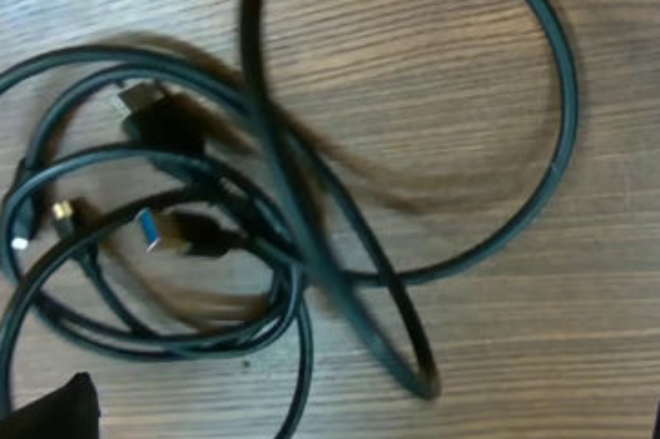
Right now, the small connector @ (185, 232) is 15.6 centimeters from the gripper tips.
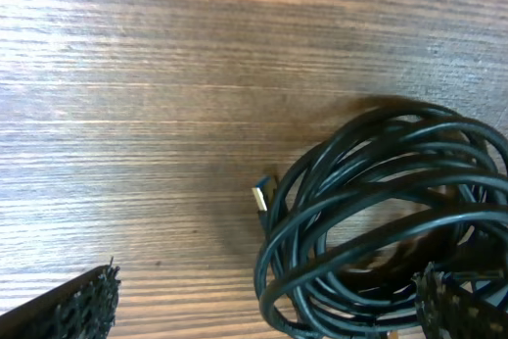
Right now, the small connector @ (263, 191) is 6.0 centimeters from the gripper tips.
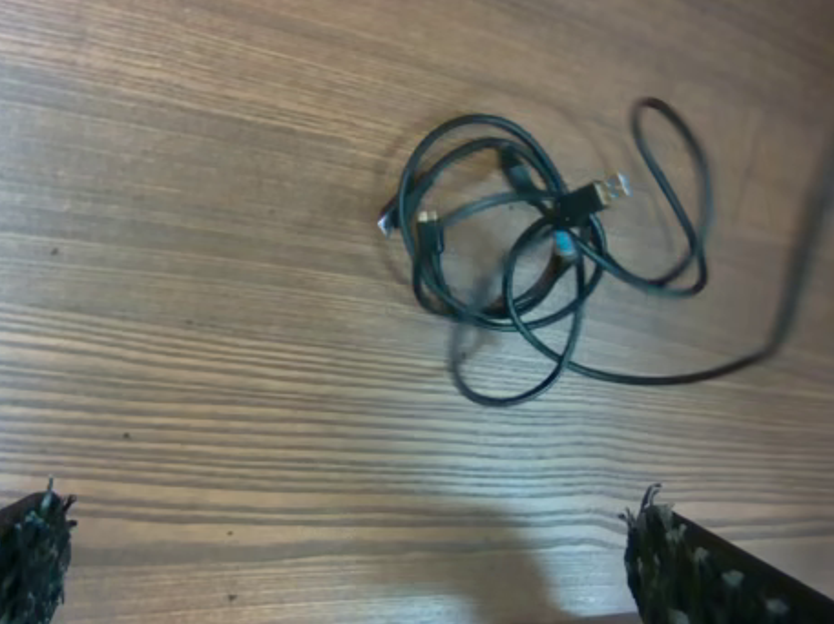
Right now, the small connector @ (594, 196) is 36.0 centimeters from the gripper tips.
